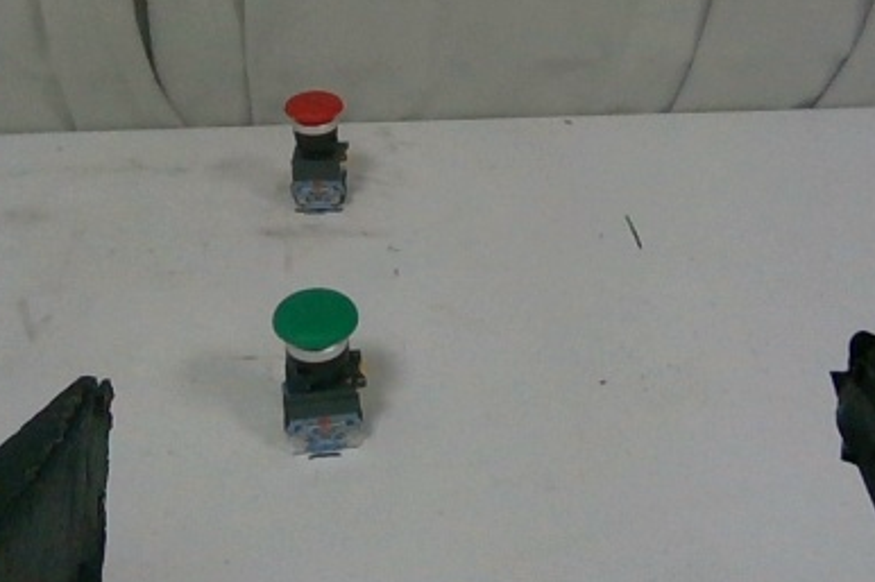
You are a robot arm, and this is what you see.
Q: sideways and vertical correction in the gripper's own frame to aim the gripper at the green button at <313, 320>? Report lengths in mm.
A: 33 mm left / 180 mm down
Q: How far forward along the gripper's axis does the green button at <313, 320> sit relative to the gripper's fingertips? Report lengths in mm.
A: 233 mm
